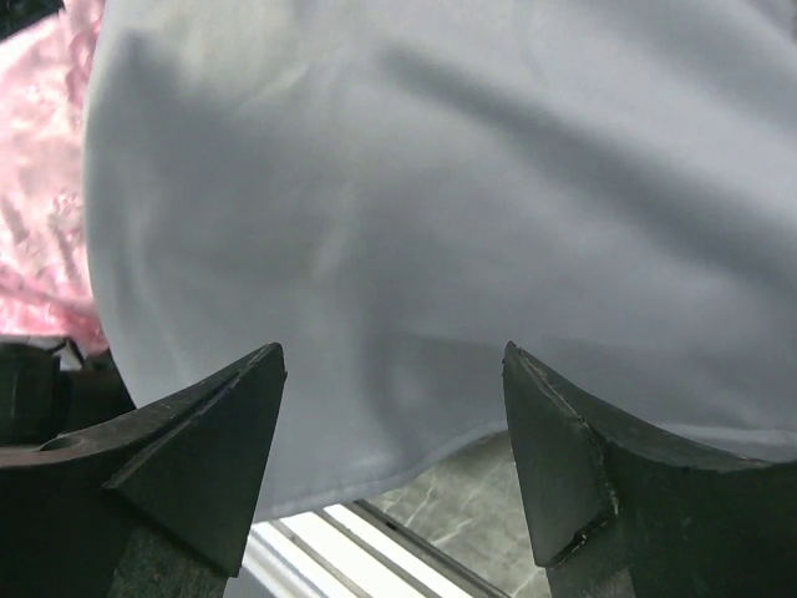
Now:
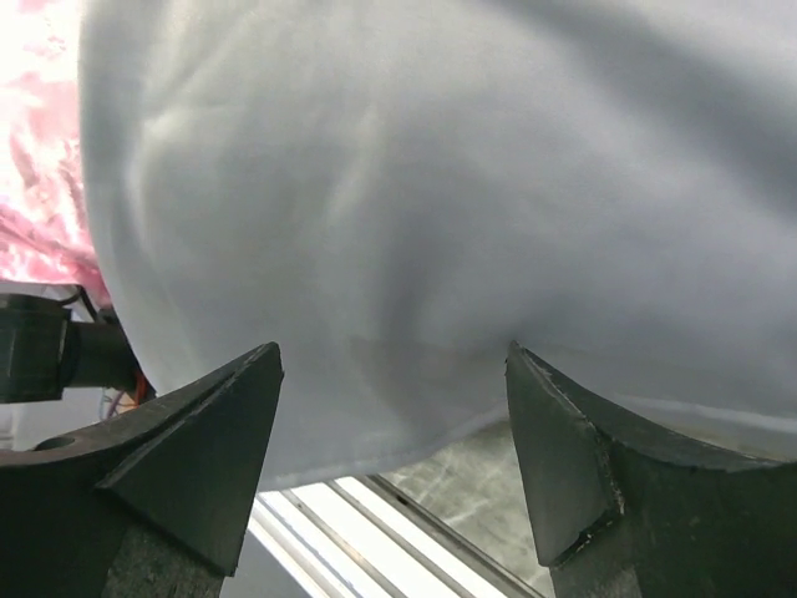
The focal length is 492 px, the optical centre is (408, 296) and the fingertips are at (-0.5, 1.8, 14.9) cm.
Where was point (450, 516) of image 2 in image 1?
[436, 537]
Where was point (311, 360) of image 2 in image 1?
[305, 391]
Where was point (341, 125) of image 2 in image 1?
[323, 199]
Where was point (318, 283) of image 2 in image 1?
[308, 328]
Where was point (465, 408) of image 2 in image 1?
[442, 431]
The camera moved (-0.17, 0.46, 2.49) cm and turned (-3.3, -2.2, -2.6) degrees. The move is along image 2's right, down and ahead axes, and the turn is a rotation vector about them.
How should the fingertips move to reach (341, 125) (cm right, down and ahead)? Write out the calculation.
Same point in image 1: (323, 199)
Lens distortion: small
Without the rotation = (323, 199) rotated by (3.3, 2.2, 2.6) degrees = (346, 166)
Shift in y = 166 - 125 = 41 px
Pixels from centre = 166 - 296 = -130 px
Depth = (focal length * move down - pixels from centre * move ahead) / shift = (492 * 0.46 - (-130) * 2.49) / 41 = (226.32 - (-323.7)) / 41 = 550.02 / 41 = 13.4 cm
Right of the camera = (x - centre x) * depth / focal length = (341 - 408) * 13.4 / 492 = -1.8 cm
Down from the camera = (y - centre y) * depth / focal length = (125 - 296) * 13.4 / 492 = -4.7 cm
Offset = (right, down, depth) - fingertips = (-1.8, -4.7, 13.4) - (-0.5, 1.8, 14.9) = (-1.3, -6.5, -1.5) cm
Between the fingers? no
